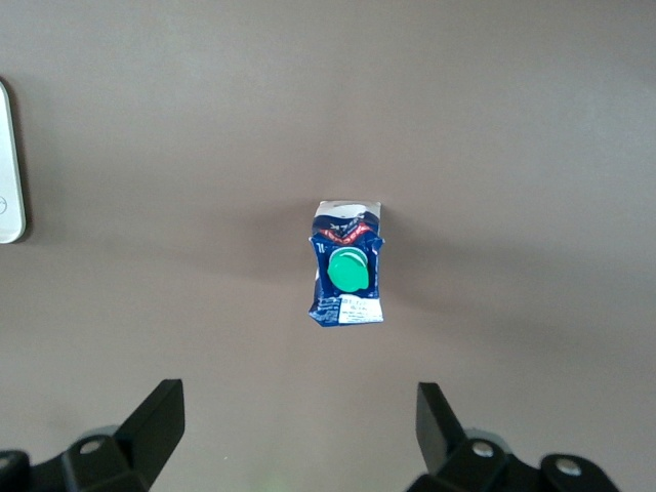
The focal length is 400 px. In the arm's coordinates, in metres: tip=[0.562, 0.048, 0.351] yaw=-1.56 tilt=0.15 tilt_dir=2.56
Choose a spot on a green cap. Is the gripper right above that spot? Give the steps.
Green cap: at (346, 265)
Going straight down, the gripper lands at: (331, 275)
Error right in the image ≈ 0.013 m
Error up in the image ≈ 0.010 m
Image right, in the arm's axes = (cos(yaw), sin(yaw)) = (cos(-1.56), sin(-1.56)) = (0.011, -1.000)
Image up, in the arm's axes = (-sin(yaw), cos(yaw)) = (1.000, 0.011)
Move = error right · image right + error up · image up = 0.013 · (0.011, -1.000) + 0.010 · (1.000, 0.011) = (0.010, -0.013) m
Target = tip + move = (0.562, 0.048) + (0.010, -0.013) = (0.572, 0.035) m
Distance to move = √(0.010² + (-0.013)²) = 0.016 m
Lined up (within 0.02 m)? 0.016 < 0.02, so yes
